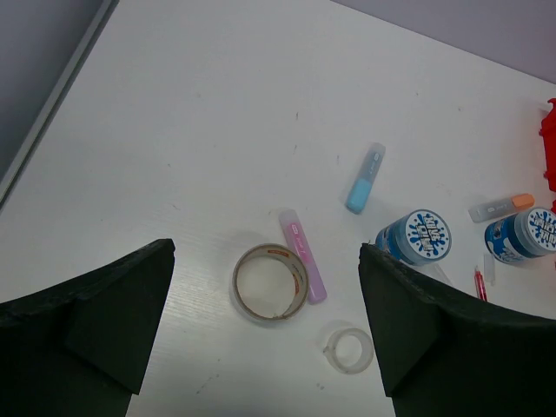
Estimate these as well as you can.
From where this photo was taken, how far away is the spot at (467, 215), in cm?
51.0 centimetres

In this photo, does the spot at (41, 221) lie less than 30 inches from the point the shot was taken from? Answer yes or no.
Yes

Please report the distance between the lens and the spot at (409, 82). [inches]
22.7 inches

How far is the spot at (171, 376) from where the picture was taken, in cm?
35.3 centimetres

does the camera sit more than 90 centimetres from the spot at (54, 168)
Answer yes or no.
No

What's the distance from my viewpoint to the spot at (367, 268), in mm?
135 millimetres

